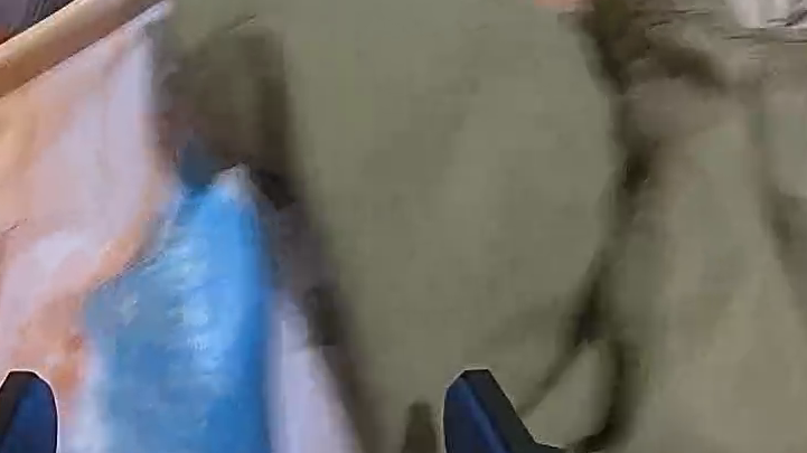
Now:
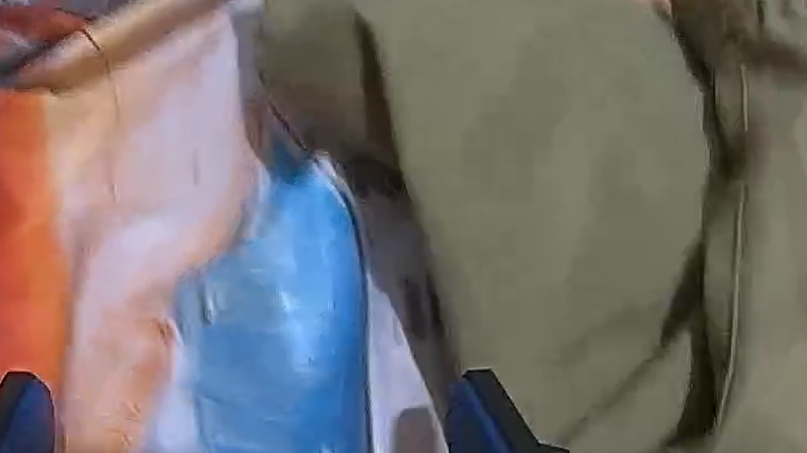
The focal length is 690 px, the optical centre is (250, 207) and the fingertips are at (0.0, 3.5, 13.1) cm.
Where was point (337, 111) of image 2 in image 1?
[238, 123]
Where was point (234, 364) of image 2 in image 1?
[146, 375]
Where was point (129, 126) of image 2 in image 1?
[41, 141]
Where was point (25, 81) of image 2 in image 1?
out of view
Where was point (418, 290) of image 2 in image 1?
[322, 299]
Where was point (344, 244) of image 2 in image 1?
[253, 254]
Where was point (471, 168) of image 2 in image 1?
[377, 176]
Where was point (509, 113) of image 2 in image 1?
[416, 121]
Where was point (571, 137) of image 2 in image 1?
[477, 144]
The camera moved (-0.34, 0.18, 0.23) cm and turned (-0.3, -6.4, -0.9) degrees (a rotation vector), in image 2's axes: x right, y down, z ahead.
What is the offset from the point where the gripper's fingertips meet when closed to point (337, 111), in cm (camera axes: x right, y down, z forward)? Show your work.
Same point in image 1: (238, 123)
Lens distortion: too large to triangulate
Estimated depth: about 16.5 cm
Right of the camera = (x - centre x) * depth / focal length = (337 - 250) * 16.5 / 690 = 2.1 cm
Down from the camera = (y - centre y) * depth / focal length = (111 - 207) * 16.5 / 690 = -2.3 cm
From the fingertips = (right, down, depth) - fingertips = (2.1, -2.3, 16.5) - (0.0, 3.5, 13.1) = (2.1, -5.8, 3.4) cm
Between the fingers? no
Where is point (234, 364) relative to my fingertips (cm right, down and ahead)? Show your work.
Same point in image 1: (146, 375)
Lens distortion: too large to triangulate
Estimated depth: about 15.7 cm
Right of the camera = (x - centre x) * depth / focal length = (234 - 250) * 15.7 / 690 = -0.4 cm
Down from the camera = (y - centre y) * depth / focal length = (364 - 207) * 15.7 / 690 = 3.6 cm
From the fingertips = (right, down, depth) - fingertips = (-0.4, 3.6, 15.7) - (0.0, 3.5, 13.1) = (-0.4, 0.1, 2.6) cm
Between the fingers? no
